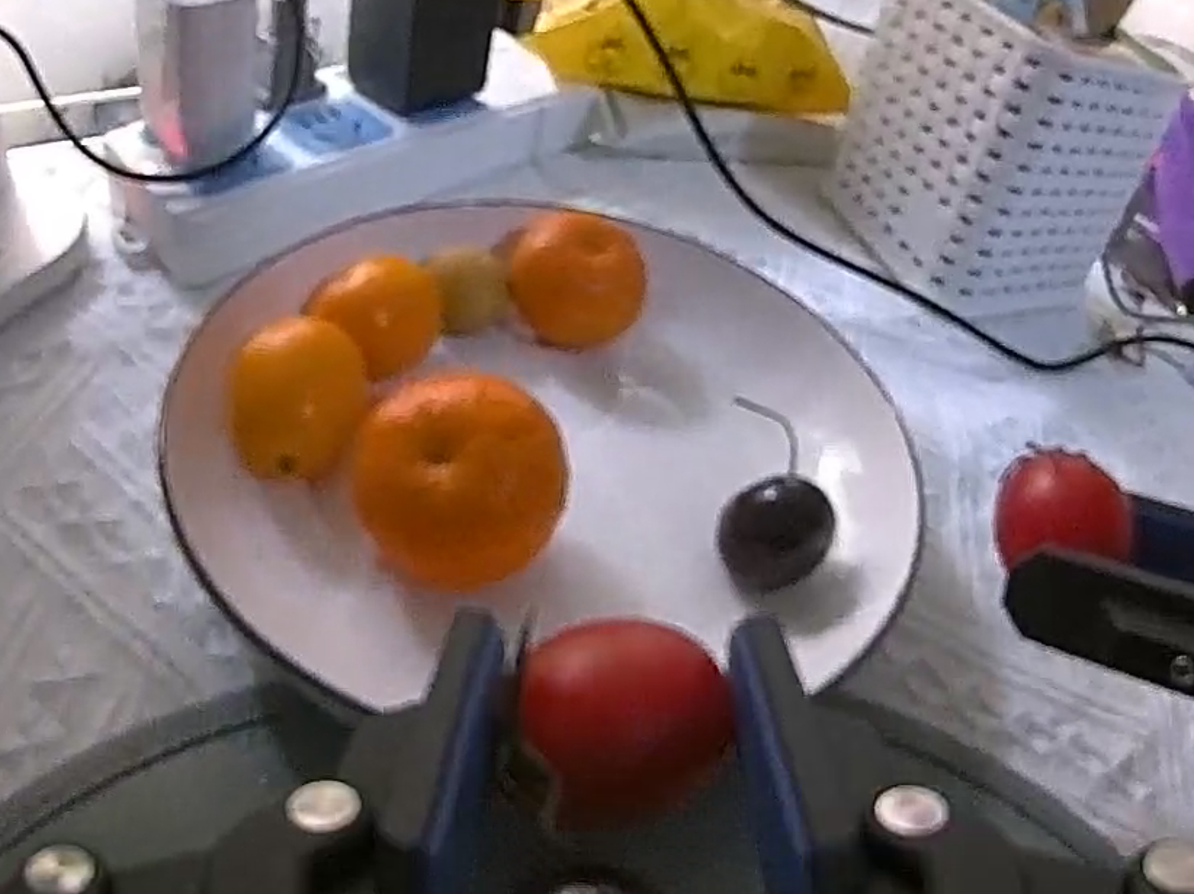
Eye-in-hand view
If the camera's far clipping plane were pulled steadily inward, which of the dark cherry near x=780, y=523 or the red fruit near x=619, y=700 would get clipped first?
the dark cherry
Should a person facing the camera turn right to look at the dark cherry near x=780, y=523?
no
